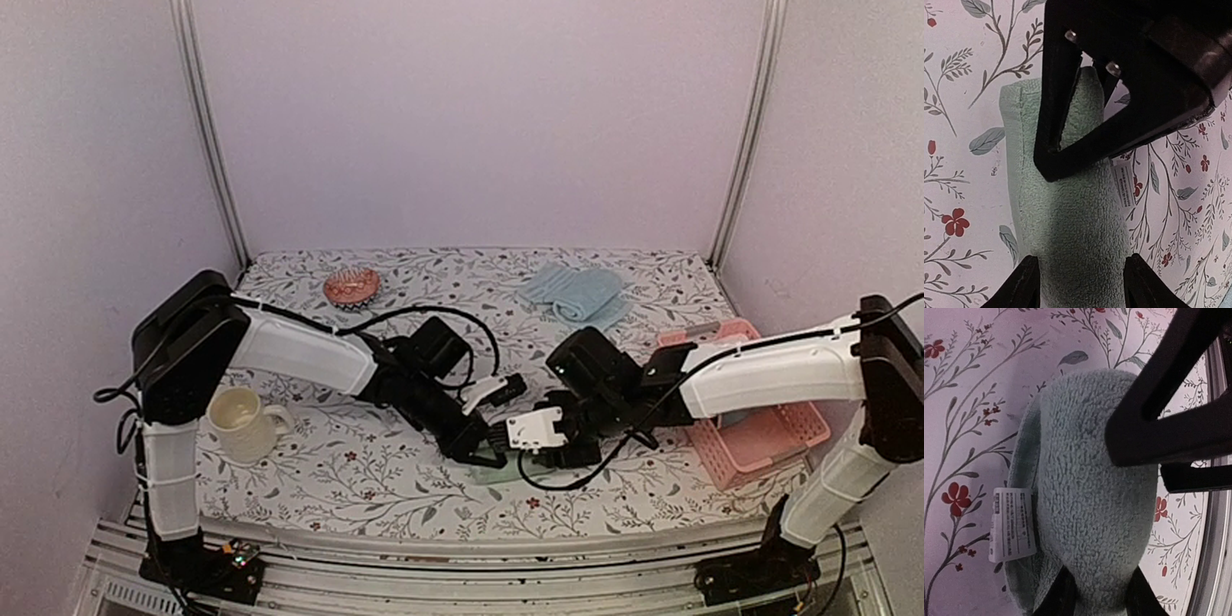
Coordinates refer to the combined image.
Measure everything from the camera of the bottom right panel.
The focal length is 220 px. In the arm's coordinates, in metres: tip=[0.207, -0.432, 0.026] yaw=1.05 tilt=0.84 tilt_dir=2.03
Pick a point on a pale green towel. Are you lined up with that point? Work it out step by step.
Pale green towel: pixel (1089, 500)
Going straight down, the gripper lands at: (1100, 569)
Error right in the image ≈ -0.018 m
Error up in the image ≈ 0.032 m
Image right, in the arm's axes = (cos(yaw), sin(yaw)) = (cos(1.05), sin(1.05)) = (0.498, 0.867)
Image up, in the arm's axes = (-sin(yaw), cos(yaw)) = (-0.867, 0.498)
Move = error right · image right + error up · image up = -0.018 · (0.498, 0.867) + 0.032 · (-0.867, 0.498) = (-0.037, 0.000) m
Goal = tip + move = (0.207, -0.432) + (-0.037, 0.000) = (0.170, -0.432) m
Length of the move = √((-0.037)² + 0.000²) = 0.037 m
Lined up (within 0.02 m)? 0.037 ≥ 0.02, so no
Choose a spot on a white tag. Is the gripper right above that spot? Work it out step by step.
White tag: pixel (1012, 523)
Going straight down, the gripper lands at: (1100, 569)
Error right in the image ≈ -0.040 m
Error up in the image ≈ 0.023 m
Image right, in the arm's axes = (cos(yaw), sin(yaw)) = (cos(1.05), sin(1.05)) = (0.498, 0.867)
Image up, in the arm's axes = (-sin(yaw), cos(yaw)) = (-0.867, 0.498)
Move = error right · image right + error up · image up = -0.040 · (0.498, 0.867) + 0.023 · (-0.867, 0.498) = (-0.040, -0.023) m
Goal = tip + move = (0.207, -0.432) + (-0.040, -0.023) = (0.167, -0.455) m
Length of the move = √((-0.040)² + (-0.023)²) = 0.046 m
Lined up (within 0.02 m)? 0.046 ≥ 0.02, so no
